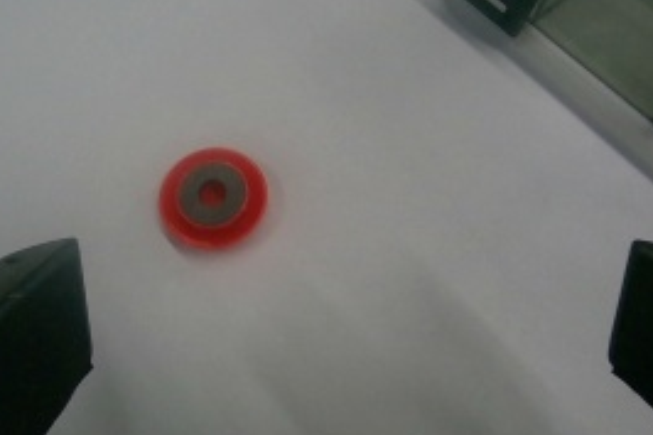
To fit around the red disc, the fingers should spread 2.8 cm.
